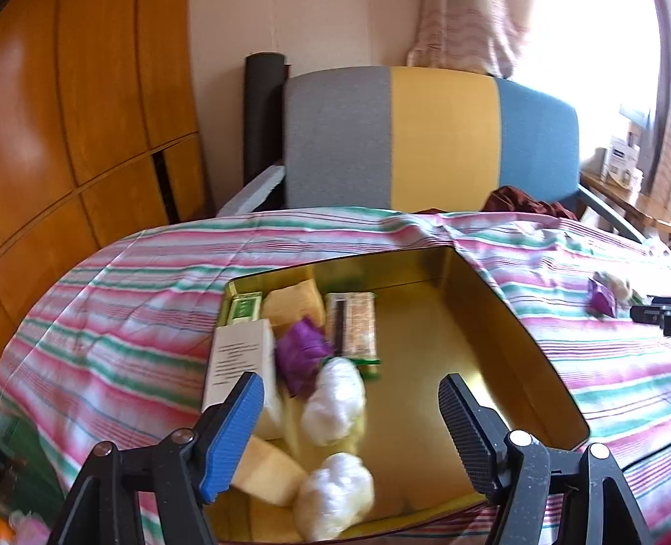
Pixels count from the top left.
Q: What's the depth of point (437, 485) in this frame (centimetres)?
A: Close to 17 centimetres.
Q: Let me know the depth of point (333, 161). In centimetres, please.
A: I'd estimate 97 centimetres.
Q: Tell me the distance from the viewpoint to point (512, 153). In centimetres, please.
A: Estimated at 84 centimetres.
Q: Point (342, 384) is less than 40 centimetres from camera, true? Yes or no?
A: Yes
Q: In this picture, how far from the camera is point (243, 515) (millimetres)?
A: Depth: 156 millimetres.
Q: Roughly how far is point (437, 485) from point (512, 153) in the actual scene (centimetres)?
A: ~103 centimetres
